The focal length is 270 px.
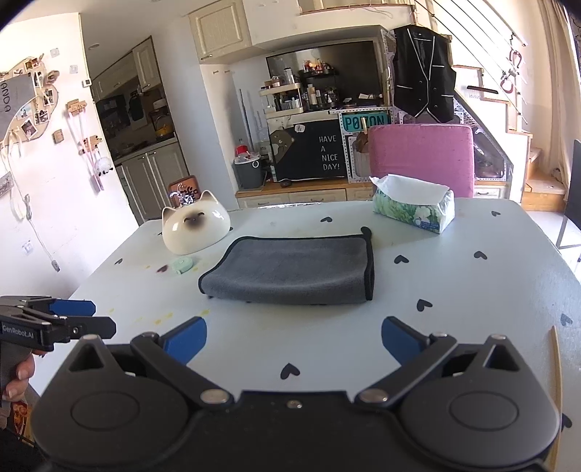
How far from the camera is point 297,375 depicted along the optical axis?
310mm

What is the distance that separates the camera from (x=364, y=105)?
5.964ft

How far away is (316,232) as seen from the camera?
0.582 m

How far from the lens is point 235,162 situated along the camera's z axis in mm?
2249

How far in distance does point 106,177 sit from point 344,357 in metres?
1.417

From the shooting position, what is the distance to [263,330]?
0.381m

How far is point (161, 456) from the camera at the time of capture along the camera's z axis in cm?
3.4

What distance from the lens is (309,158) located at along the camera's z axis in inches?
81.74

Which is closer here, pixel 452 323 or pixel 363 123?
pixel 452 323

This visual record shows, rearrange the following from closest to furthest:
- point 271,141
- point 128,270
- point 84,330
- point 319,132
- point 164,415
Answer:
point 164,415 → point 84,330 → point 128,270 → point 319,132 → point 271,141

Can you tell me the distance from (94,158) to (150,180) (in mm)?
1586

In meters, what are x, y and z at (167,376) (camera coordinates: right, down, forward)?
(-0.034, 0.033, 0.060)

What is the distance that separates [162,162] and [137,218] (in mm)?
875

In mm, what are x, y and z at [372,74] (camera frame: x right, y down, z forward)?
(638, -1494, 1851)

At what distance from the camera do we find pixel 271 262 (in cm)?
50.5

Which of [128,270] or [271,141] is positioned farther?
[271,141]

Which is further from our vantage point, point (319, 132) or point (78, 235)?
point (319, 132)

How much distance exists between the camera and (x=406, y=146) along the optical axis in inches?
60.84

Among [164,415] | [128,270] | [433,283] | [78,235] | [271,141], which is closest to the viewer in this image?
[164,415]

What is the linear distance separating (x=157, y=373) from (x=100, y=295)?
65.9 centimetres

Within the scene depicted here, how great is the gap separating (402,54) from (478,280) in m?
1.714

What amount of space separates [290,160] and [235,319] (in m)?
1.931

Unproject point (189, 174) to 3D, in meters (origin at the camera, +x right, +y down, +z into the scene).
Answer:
(-1.021, -0.735, 2.351)
